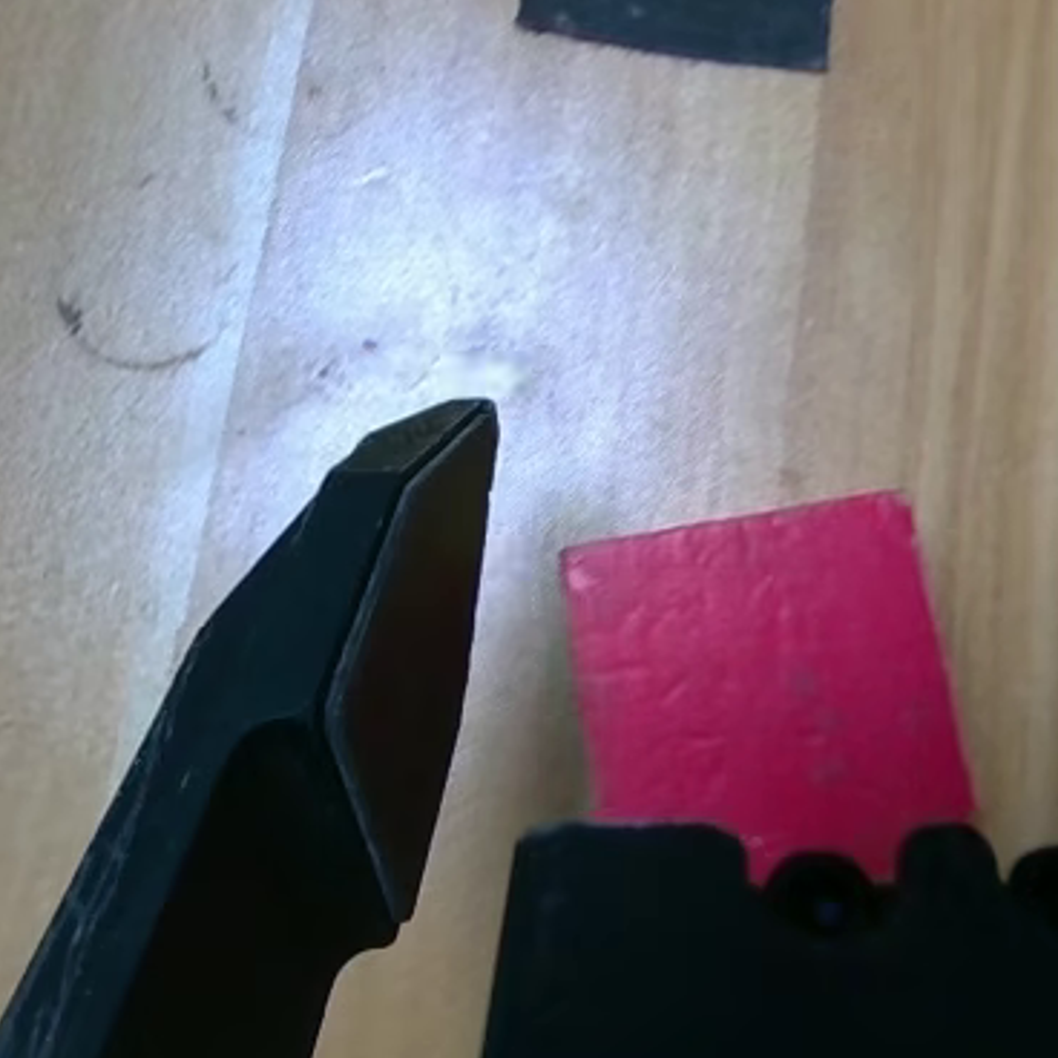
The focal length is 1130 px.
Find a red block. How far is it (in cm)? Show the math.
Location: (769, 674)
Edges: (585, 735), (948, 672)
Size in pixels = sqrt((948 - 585)**2 + (735 - 672)**2) = 368 px
Real size ~ 3.7 cm
Distance from the camera = focal length * real size / size in pixels = 1130 * 3.7 / 368 = 11.4 cm
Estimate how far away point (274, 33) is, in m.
0.17
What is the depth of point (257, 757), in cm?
7.7
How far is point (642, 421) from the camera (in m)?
0.16
